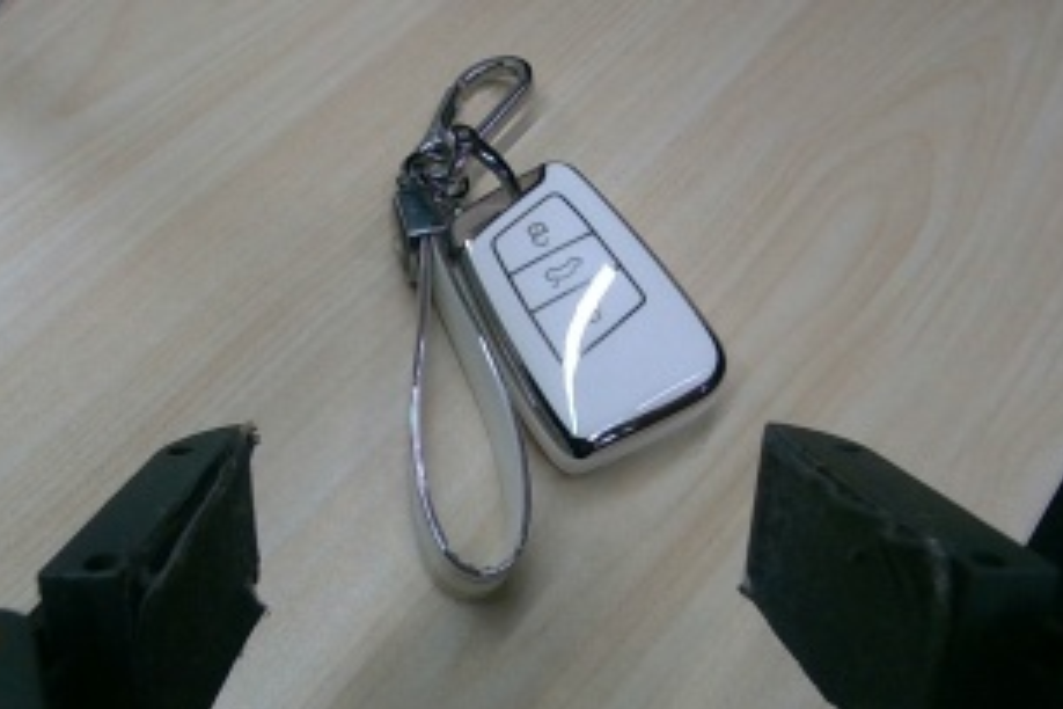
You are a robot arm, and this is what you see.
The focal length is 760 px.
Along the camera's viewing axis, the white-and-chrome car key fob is 15 cm out.
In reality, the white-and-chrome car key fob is 4 cm wide.
